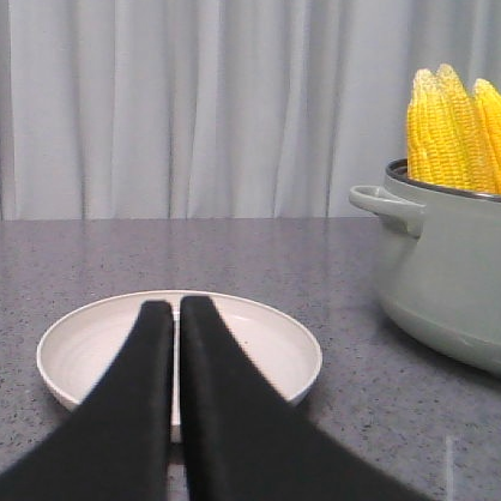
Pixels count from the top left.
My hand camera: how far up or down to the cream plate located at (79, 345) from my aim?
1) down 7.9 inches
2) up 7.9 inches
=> 1
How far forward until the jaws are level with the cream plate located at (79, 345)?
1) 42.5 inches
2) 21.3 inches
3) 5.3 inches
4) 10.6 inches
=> 4
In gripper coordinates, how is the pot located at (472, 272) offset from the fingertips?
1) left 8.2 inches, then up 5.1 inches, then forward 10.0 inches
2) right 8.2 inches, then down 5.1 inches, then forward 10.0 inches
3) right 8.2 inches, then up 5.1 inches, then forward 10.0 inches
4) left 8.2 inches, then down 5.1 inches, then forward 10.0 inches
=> 2
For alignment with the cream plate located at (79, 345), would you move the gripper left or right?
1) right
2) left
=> 2
